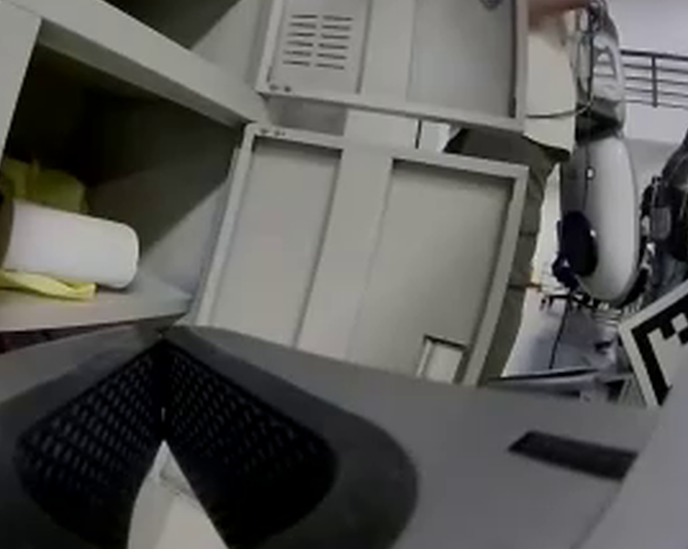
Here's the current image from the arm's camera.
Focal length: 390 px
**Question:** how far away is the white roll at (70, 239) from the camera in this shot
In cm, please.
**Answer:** 28.7 centimeters

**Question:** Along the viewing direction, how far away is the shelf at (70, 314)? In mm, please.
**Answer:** 287 millimeters

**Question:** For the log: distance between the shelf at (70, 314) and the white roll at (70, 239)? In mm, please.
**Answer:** 67 millimeters

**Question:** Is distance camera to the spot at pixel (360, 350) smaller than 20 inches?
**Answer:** yep

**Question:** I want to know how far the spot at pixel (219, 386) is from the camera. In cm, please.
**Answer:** 9.6 centimeters

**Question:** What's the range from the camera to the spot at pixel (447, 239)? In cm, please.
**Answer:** 37.0 centimeters

